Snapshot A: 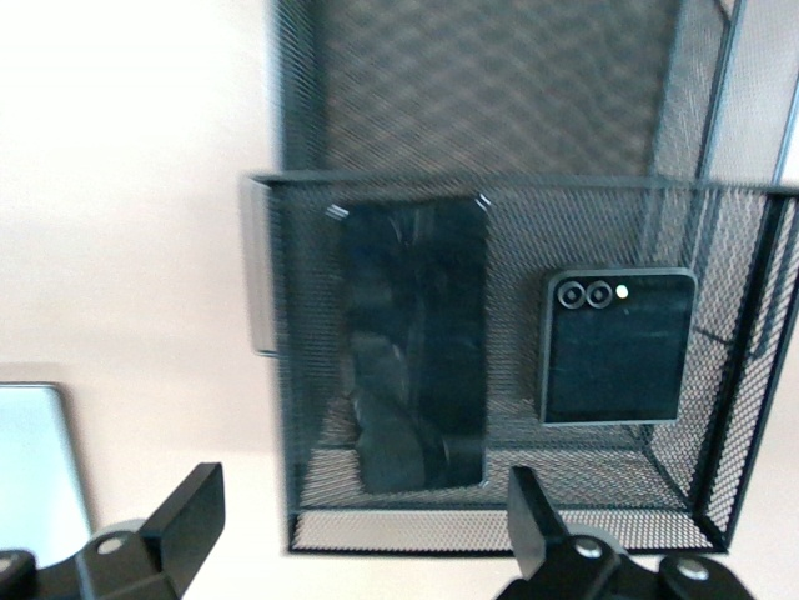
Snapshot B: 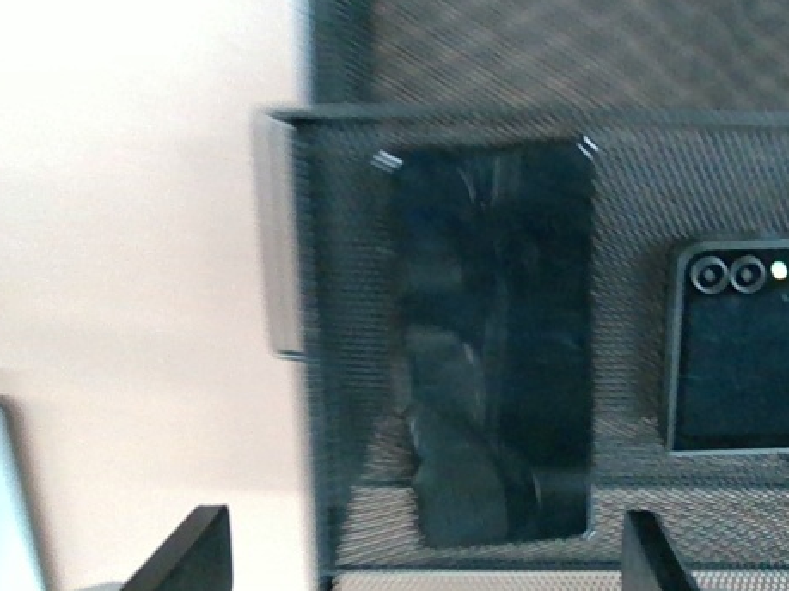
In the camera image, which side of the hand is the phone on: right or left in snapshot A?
Right.

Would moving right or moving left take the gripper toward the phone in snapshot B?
Right.

